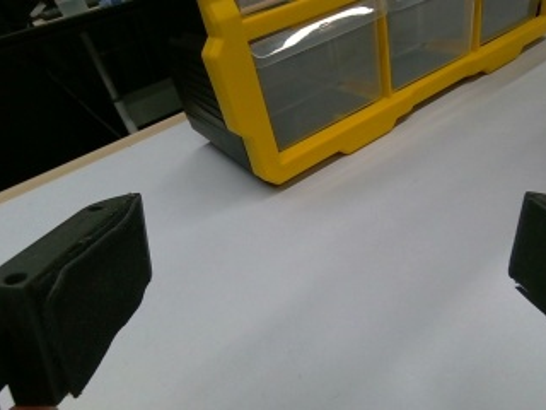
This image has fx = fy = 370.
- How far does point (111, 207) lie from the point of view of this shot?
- It's 8.5 cm away.
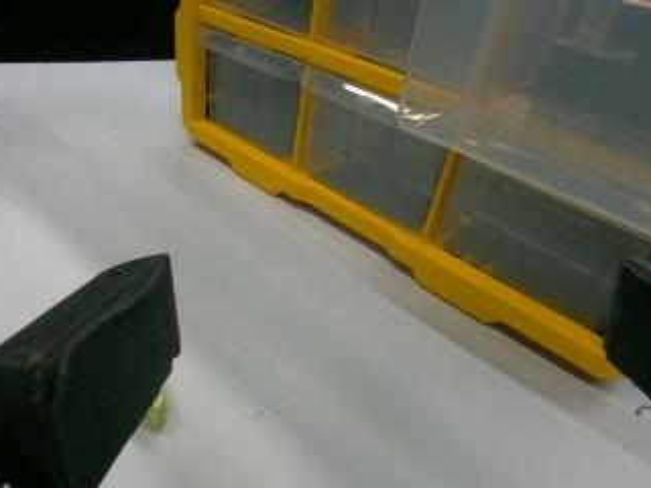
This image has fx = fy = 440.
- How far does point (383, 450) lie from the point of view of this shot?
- It's 19.0 cm away.
